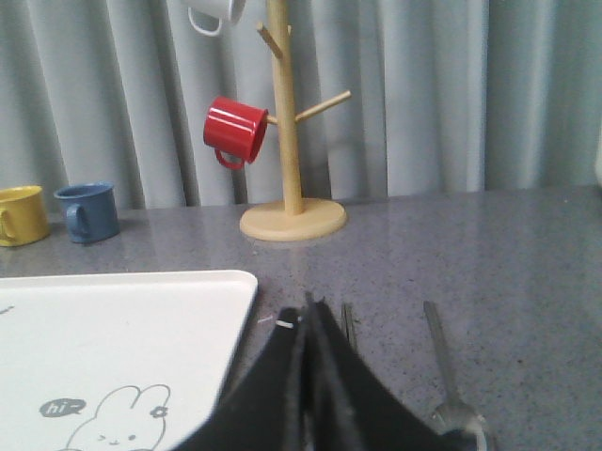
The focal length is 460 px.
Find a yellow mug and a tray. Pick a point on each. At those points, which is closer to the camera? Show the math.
Yellow mug: pixel (23, 225), depth ≈ 64.2 cm
Tray: pixel (116, 359), depth ≈ 37.1 cm
Compare the depths: 37.1 < 64.2
Closer: tray
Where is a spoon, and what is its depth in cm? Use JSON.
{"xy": [461, 423], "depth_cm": 28.0}
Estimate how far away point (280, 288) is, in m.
0.46
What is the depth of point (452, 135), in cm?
69.8
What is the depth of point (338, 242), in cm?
56.5
